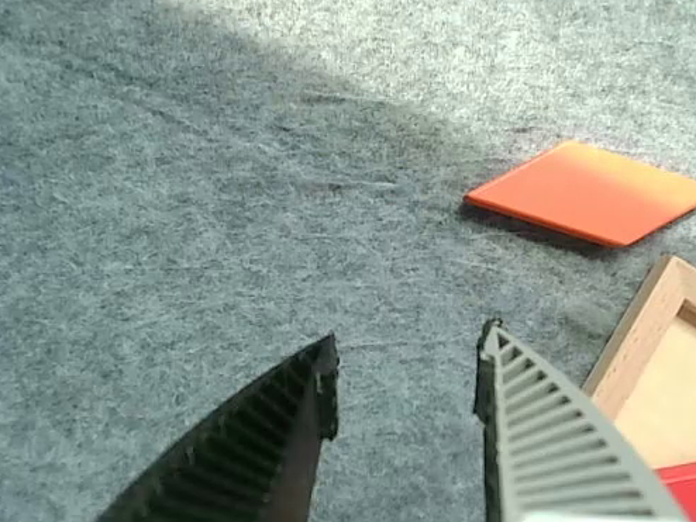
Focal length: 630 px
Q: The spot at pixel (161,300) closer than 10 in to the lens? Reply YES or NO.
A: YES
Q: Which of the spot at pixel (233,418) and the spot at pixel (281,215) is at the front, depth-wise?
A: Pretty sure it's the spot at pixel (233,418).
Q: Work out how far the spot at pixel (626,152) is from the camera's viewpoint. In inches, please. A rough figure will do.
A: Around 7 in.
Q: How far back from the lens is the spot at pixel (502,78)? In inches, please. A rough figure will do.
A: Roughly 7 in.
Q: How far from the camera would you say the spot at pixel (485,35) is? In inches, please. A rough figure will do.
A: 7 in or so.
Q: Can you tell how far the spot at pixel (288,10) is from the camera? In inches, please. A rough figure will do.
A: The spot at pixel (288,10) sits about 7 in away.
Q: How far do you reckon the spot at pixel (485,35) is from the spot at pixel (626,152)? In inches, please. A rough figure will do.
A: 2 in
